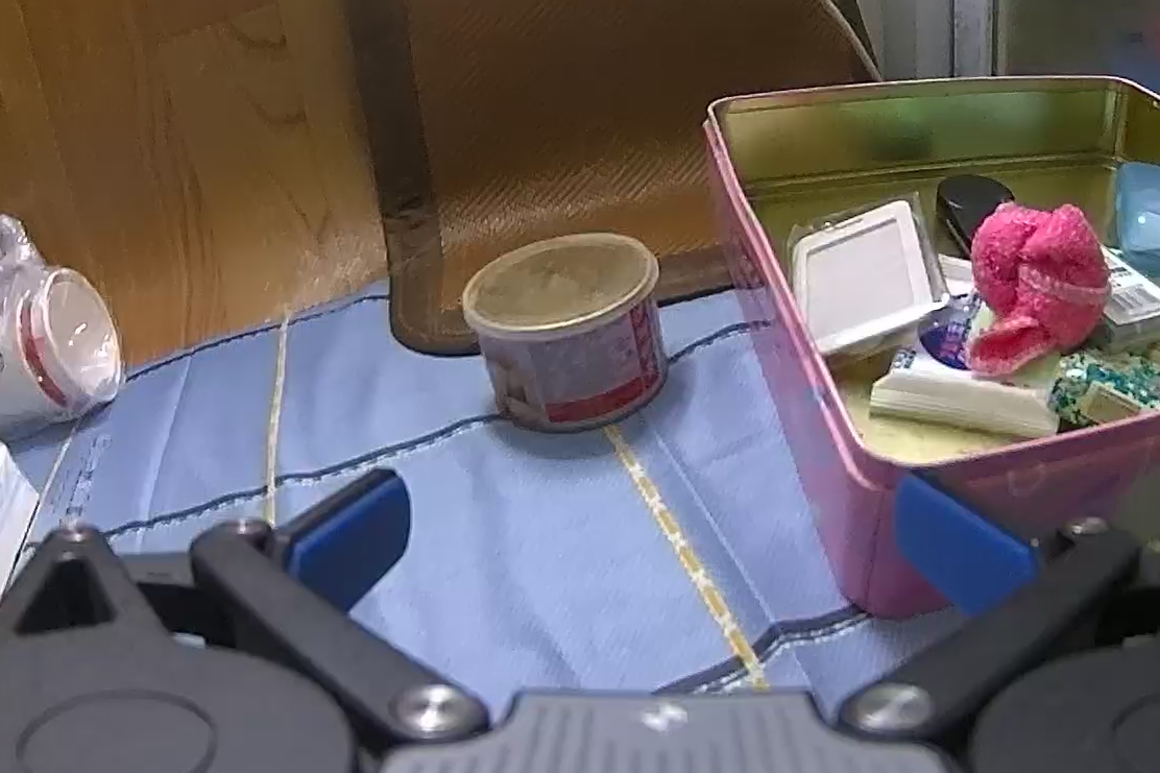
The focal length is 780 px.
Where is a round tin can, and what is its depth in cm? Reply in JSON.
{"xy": [565, 331], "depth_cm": 30.7}
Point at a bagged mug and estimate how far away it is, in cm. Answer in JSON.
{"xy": [20, 339], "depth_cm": 34.9}
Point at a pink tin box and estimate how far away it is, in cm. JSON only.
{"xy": [811, 370], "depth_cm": 24.4}
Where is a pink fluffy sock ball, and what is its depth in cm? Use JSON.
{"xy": [1037, 271], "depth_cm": 28.4}
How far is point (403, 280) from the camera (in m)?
0.473
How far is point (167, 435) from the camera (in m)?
0.359
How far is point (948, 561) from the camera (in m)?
0.116
